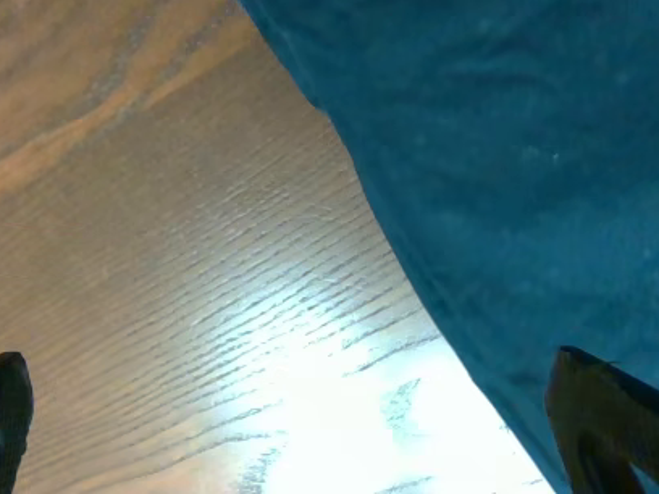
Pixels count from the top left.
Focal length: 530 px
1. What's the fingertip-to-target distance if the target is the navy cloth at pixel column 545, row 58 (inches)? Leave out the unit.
7.6
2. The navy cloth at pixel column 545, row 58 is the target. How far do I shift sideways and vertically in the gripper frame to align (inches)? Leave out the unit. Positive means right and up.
[4.3, 1.4]
